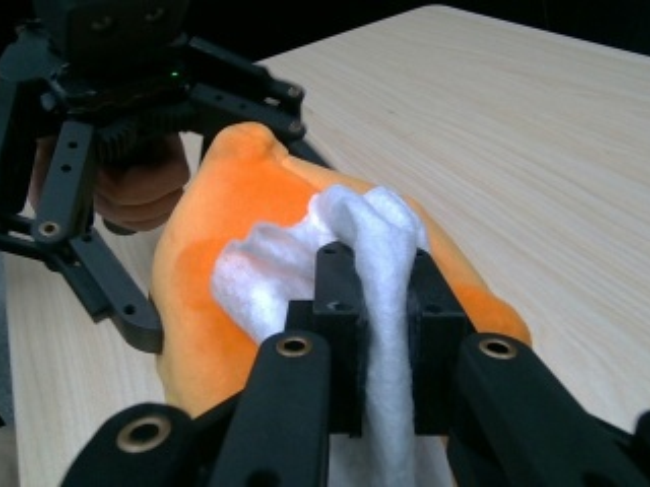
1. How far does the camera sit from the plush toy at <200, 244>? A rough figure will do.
121 millimetres.
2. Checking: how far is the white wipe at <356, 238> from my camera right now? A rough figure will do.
95 millimetres.
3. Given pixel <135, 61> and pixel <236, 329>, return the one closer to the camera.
Pixel <236, 329>.
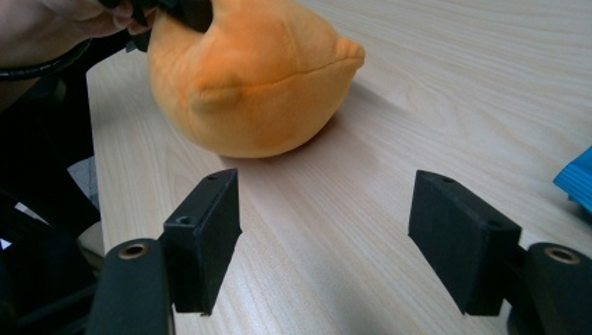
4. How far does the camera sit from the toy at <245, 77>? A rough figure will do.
151 millimetres.
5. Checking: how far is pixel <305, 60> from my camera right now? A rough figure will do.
161 millimetres.
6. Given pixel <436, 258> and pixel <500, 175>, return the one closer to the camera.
Pixel <436, 258>.
